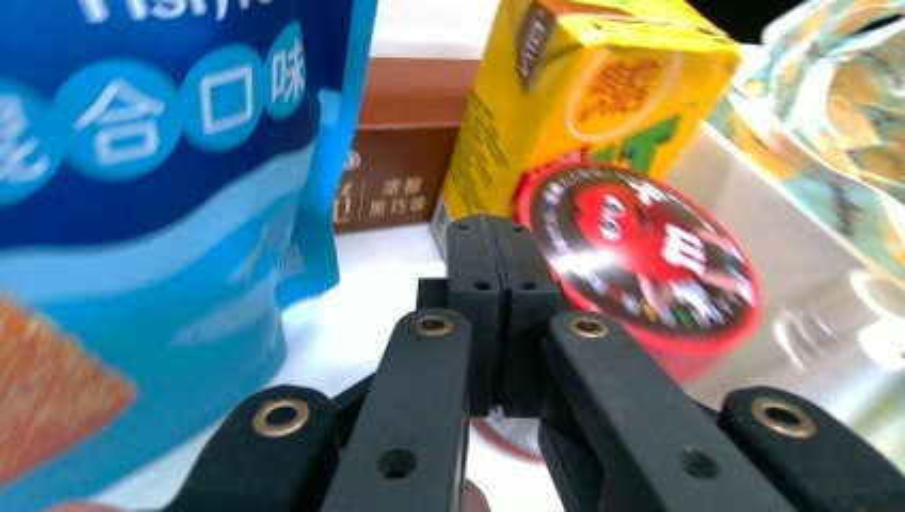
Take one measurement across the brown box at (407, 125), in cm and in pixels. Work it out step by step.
Actual span ≈ 7.3 cm
Endpoints: (382, 227), (425, 59)
Span in pixels = sqrt((425 - 382)^2 + (227 - 59)^2) = 173 px
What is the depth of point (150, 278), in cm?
8.2
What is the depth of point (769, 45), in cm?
17.4
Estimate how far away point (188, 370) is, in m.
0.105
